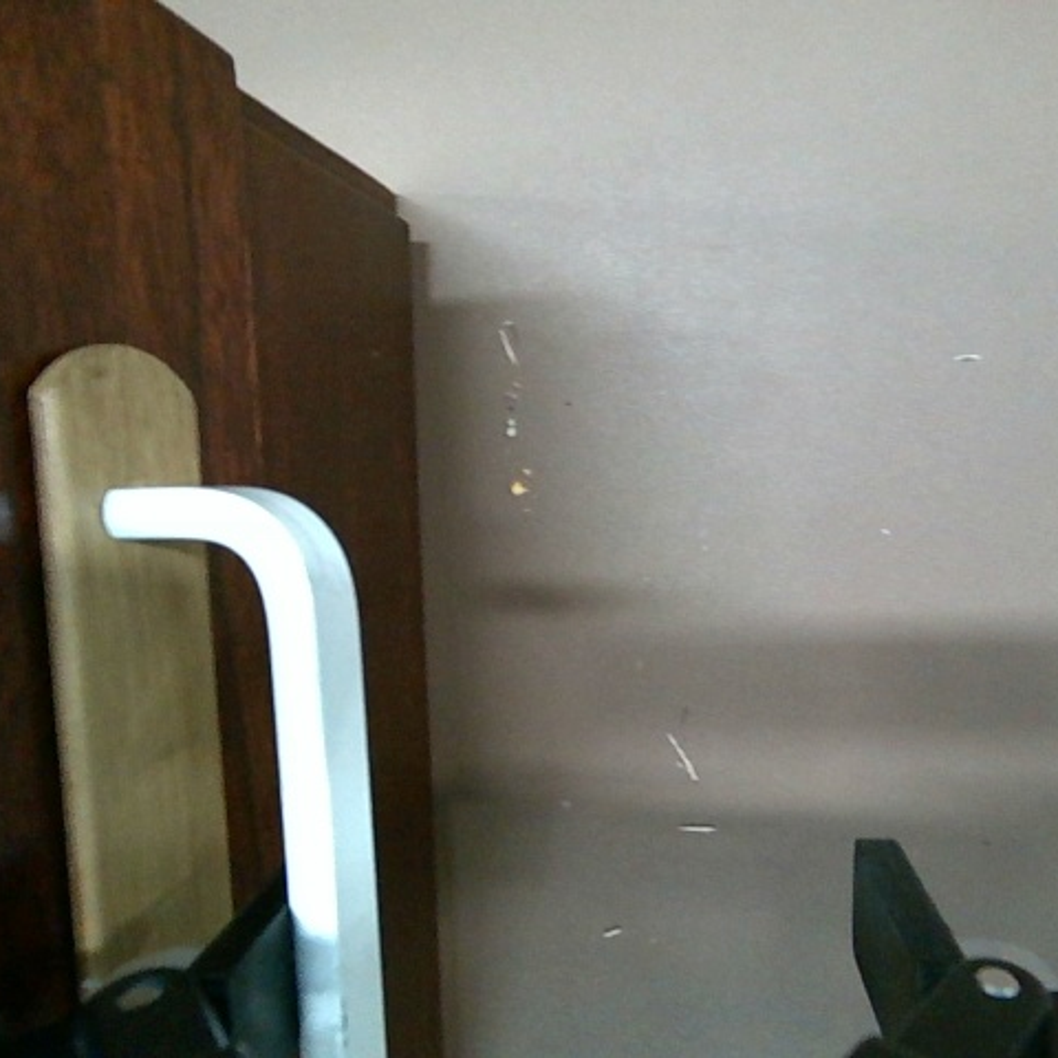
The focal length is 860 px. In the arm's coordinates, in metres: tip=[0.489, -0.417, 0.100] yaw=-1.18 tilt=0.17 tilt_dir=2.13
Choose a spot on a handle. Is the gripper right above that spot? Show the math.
Handle: at (314, 730)
Where the gripper would land: (683, 694)
Gap right in the picture ≈ -0.030 m
Gap up in the picture ≈ 0.040 m (as if seen from straight overhead; perspective puts the point's pixel below the landing spot)
Picture right, in the arm's axes = (cos(yaw), sin(yaw)) = (cos(-1.18), sin(-1.18)) = (0.381, -0.925)
Picture up, in the arm's axes = (-sin(yaw), cos(yaw)) = (0.925, 0.381)
Move = gap right × picture right + gap up × picture up = -0.030 × (0.381, -0.925) + 0.040 × (0.925, 0.381) = (0.026, 0.043) m
Target = tip + move = (0.489, -0.417) + (0.026, 0.043) = (0.515, -0.374) m
Length of the move = √(0.026² + 0.043²) = 0.050 m
Lined up (within 0.02 m)? 0.050 ≥ 0.02, so no
